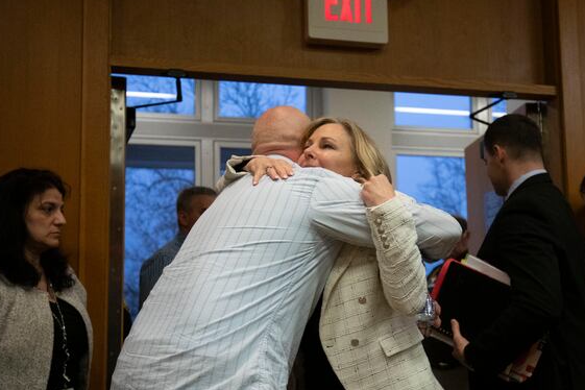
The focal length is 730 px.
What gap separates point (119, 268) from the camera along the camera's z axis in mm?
2956

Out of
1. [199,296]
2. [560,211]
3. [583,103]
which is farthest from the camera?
[583,103]

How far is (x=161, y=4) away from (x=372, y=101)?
2641mm

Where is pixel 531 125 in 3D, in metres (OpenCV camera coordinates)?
(0.83, -0.24, 2.51)

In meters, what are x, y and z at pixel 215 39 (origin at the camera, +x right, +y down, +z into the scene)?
(-0.33, -0.67, 3.16)

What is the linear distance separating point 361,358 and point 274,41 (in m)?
1.97

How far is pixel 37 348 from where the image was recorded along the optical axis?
216 cm

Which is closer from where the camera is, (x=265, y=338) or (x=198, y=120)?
(x=265, y=338)

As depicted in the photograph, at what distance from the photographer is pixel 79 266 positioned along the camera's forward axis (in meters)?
2.82

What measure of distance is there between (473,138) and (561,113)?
8.62ft

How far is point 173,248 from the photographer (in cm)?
349

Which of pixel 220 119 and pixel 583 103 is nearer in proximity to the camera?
pixel 583 103

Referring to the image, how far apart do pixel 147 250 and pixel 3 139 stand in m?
2.53

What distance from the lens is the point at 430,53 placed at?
3366 mm

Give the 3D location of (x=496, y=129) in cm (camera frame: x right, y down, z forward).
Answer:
(72, -23, 253)

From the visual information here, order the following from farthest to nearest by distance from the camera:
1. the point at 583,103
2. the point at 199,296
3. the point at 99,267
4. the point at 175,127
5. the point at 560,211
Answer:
1. the point at 175,127
2. the point at 583,103
3. the point at 99,267
4. the point at 560,211
5. the point at 199,296

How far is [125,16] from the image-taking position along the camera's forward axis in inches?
122

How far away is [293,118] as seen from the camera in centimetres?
184

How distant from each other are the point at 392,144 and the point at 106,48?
3.15 metres

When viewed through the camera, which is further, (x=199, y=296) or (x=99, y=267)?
(x=99, y=267)

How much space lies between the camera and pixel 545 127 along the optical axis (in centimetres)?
348

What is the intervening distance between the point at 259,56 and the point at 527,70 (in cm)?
130

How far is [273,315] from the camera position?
1432 millimetres
